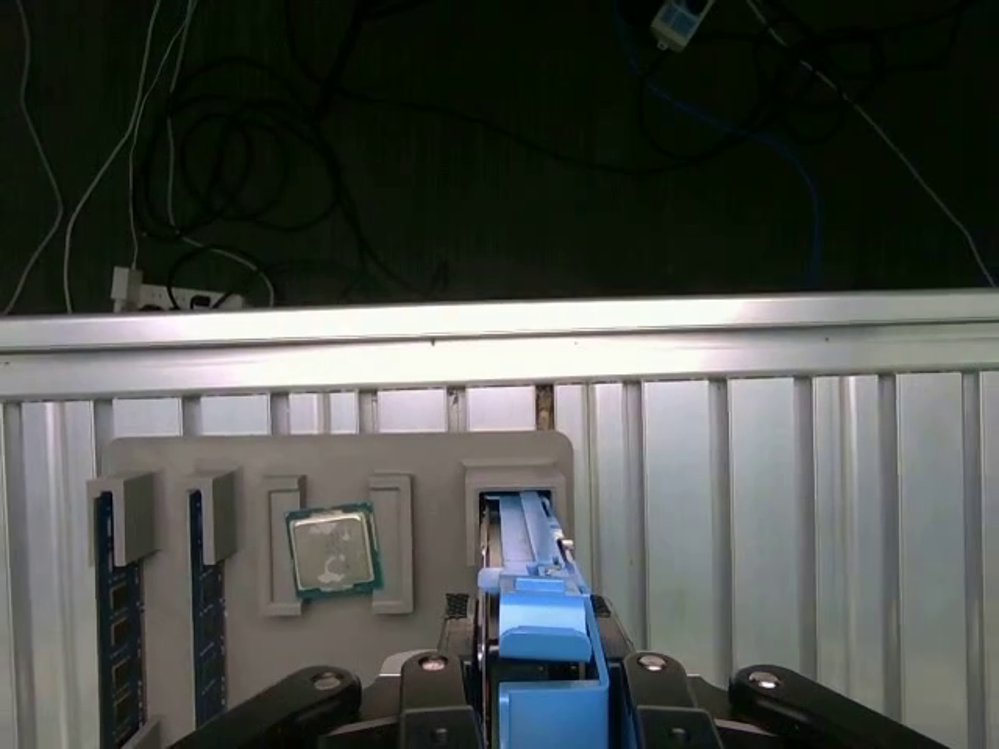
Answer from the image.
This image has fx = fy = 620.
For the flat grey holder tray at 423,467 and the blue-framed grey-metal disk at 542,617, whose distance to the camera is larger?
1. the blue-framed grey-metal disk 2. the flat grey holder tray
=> 2.
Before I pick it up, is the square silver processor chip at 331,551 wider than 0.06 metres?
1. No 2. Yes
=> 1.
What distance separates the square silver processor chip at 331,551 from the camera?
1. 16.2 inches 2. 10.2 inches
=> 2.
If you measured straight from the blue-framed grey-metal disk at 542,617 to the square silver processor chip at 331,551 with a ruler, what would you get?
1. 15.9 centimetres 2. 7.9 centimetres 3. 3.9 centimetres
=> 1.
